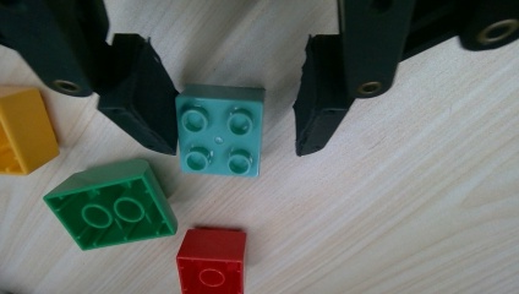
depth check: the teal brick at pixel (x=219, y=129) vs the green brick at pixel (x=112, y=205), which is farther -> The green brick
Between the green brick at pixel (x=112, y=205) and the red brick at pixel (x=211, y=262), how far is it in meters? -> 0.054 metres
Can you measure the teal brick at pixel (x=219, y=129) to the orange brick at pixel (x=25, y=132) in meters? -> 0.081 metres
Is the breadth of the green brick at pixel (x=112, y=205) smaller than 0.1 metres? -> Yes
